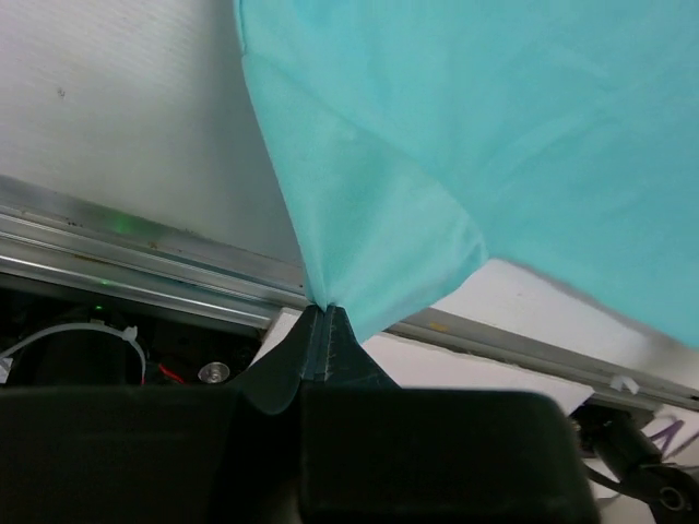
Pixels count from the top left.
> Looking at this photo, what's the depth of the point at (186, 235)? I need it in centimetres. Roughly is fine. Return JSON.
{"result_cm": 24}
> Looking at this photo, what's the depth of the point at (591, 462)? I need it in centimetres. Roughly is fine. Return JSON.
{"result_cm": 57}
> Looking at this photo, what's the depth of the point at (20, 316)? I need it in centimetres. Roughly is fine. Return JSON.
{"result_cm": 22}
